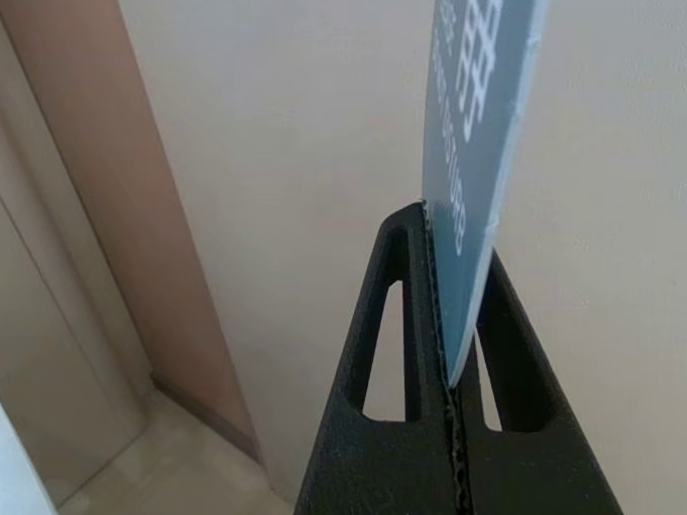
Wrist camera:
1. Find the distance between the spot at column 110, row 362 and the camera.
103.4 cm
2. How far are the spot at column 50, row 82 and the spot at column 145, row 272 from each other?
26.6 cm
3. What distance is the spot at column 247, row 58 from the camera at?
43.5 cm
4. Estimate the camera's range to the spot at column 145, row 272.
87.5 cm
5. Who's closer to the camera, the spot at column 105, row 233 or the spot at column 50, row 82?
The spot at column 50, row 82
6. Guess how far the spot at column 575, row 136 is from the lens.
31.4 cm
